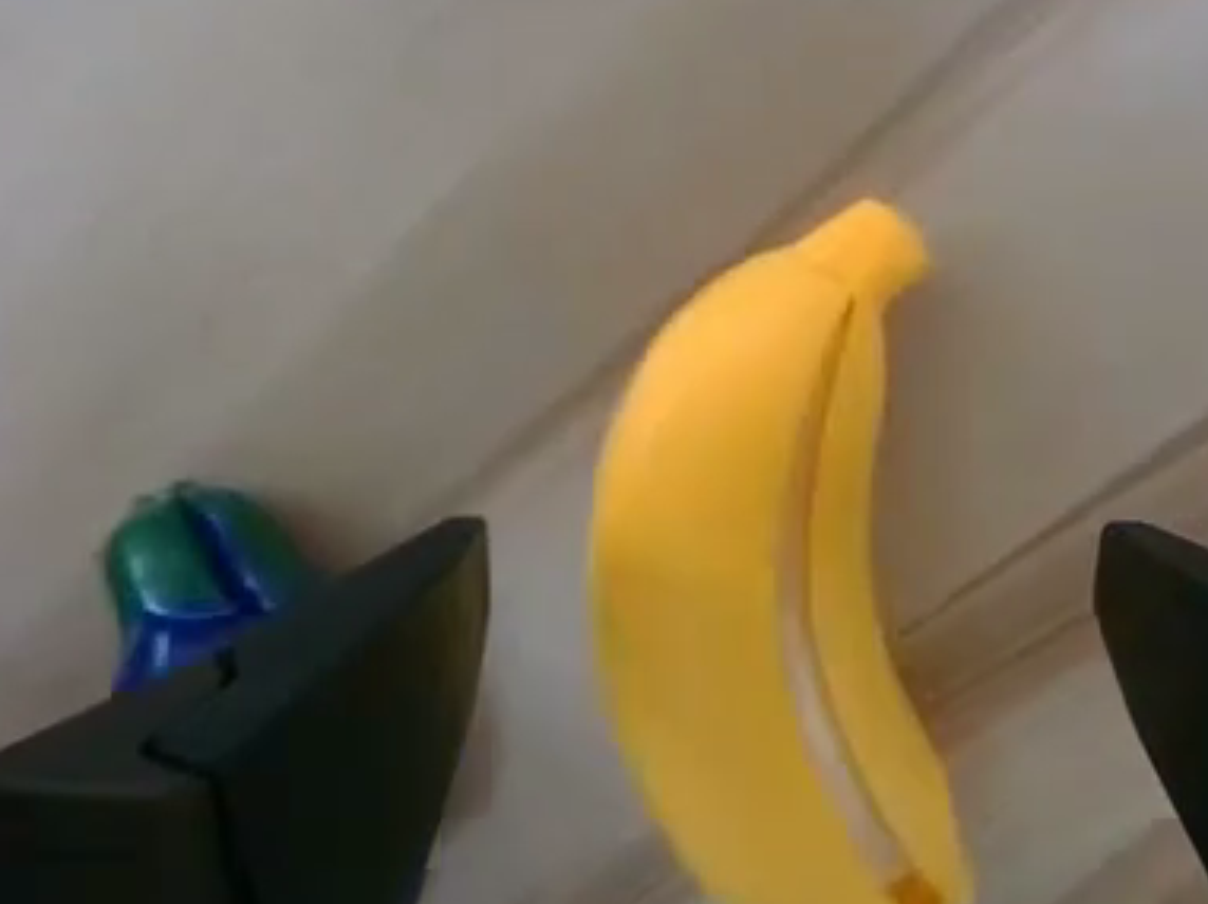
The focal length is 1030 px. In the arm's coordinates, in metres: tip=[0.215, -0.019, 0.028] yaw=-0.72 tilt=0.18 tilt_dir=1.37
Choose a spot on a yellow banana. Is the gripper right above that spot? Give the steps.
Yellow banana: at (768, 632)
Spot straight below the gripper: (798, 563)
Offset right in the image: about -0.003 m
Offset up in the image: about -0.005 m
Image right, in the arm's axes = (cos(yaw), sin(yaw)) = (cos(-0.72), sin(-0.72)) = (0.752, -0.659)
Image up, in the arm's axes = (-sin(yaw), cos(yaw)) = (0.659, 0.752)
Move = offset right * image right + offset up * image up = -0.003 * (0.752, -0.659) + (-0.005) * (0.659, 0.752) = (-0.006, -0.002) m
Target = tip + move = (0.215, -0.019) + (-0.006, -0.002) = (0.209, -0.021) m
Distance to move = sqrt((-0.006)^2 + (-0.002)^2) = 0.006 m
Lined up (within 0.02 m)? 0.006 < 0.02, so yes
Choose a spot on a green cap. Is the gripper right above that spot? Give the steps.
Green cap: at (191, 575)
Spot straight below the gripper: (798, 563)
Offset right in the image: about -0.078 m
Offset up in the image: about -0.010 m
Image right, in the arm's axes = (cos(yaw), sin(yaw)) = (cos(-0.72), sin(-0.72)) = (0.752, -0.659)
Image up, in the arm's axes = (-sin(yaw), cos(yaw)) = (0.659, 0.752)
Move = offset right * image right + offset up * image up = -0.078 * (0.752, -0.659) + (-0.010) * (0.659, 0.752) = (-0.065, 0.044) m
Target = tip + move = (0.215, -0.019) + (-0.065, 0.044) = (0.150, 0.025) m
Distance to move = sqrt((-0.065)^2 + 0.044^2) = 0.078 m
Lined up (within 0.02 m)? 0.078 >= 0.02, so no
